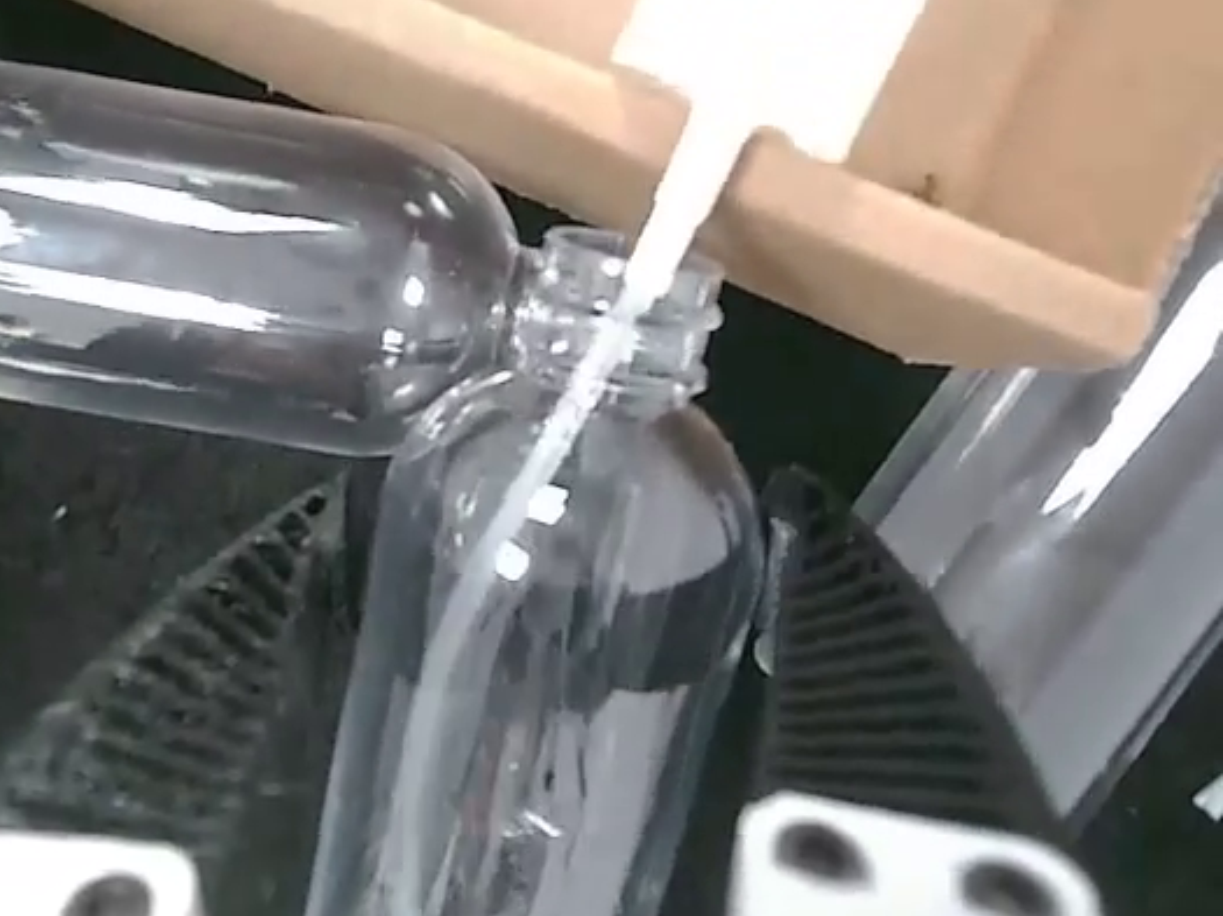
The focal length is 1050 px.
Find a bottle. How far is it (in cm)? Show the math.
Pixel: (96, 245)
Edges: (82, 408), (135, 84)
Span in pixels = sqrt((135 - 82)^2 + (408 - 84)^2) = 328 px
Actual span: about 4.0 cm
Distance = focal length * actual span / span in pixels = 1050 * 4.0 / 328 = 12.8 cm
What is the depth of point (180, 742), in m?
0.093
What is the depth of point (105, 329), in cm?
12.2
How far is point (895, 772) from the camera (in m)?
0.085
